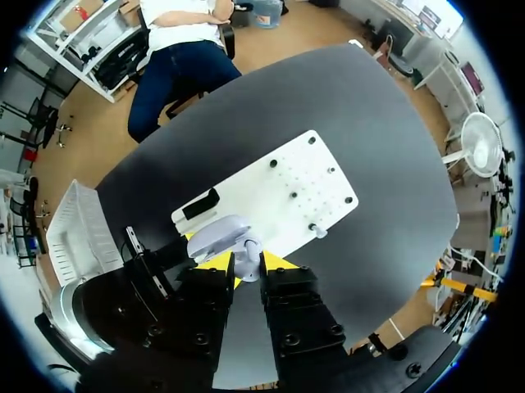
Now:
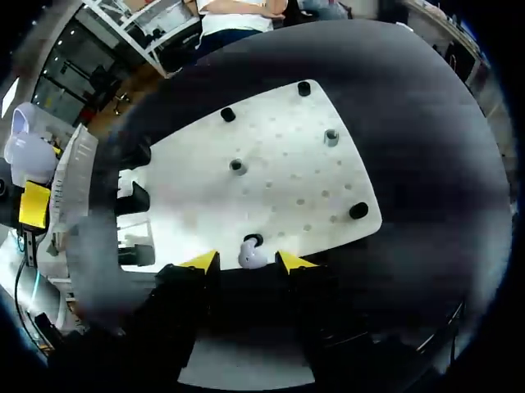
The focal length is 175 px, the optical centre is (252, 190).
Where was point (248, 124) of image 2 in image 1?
[287, 168]
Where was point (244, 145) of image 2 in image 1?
[289, 181]
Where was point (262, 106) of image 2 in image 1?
[290, 154]
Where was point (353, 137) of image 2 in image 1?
[339, 165]
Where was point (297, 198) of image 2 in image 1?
[323, 202]
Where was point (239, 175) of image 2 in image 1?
[293, 199]
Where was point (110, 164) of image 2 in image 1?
[142, 213]
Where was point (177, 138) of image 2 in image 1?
[235, 182]
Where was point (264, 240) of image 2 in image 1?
[315, 225]
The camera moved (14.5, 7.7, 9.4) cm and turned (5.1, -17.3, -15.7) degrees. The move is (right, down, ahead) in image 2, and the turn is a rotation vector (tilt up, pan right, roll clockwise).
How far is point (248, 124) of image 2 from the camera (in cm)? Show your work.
Match in image 1: (287, 168)
Lens distortion: small
With the camera's turn undone = (287, 168) rotated by (-5.1, 17.3, 15.7) degrees = (350, 201)
Shift in x = 350 - 248 = 102 px
Pixels from centre = 350 - 252 = 98 px
Depth = (focal length × move right - pixels from centre × move ahead) / shift = (175 × 14.5 - 98 × 9.4) / 102 = (2537.5 - 921.2) / 102 = 1616.3 / 102 = 15.8 cm
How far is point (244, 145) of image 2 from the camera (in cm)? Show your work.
Match in image 1: (289, 181)
Lens distortion: small
With the camera's turn undone = (289, 181) rotated by (-5.1, 17.3, 15.7) degrees = (348, 216)
Shift in x = 348 - 244 = 104 px
Pixels from centre = 348 - 252 = 96 px
Depth = (focal length × move right - pixels from centre × move ahead) / shift = (175 × 14.5 - 96 × 9.4) / 104 = (2537.5 - 902.4) / 104 = 1635.1 / 104 = 15.7 cm
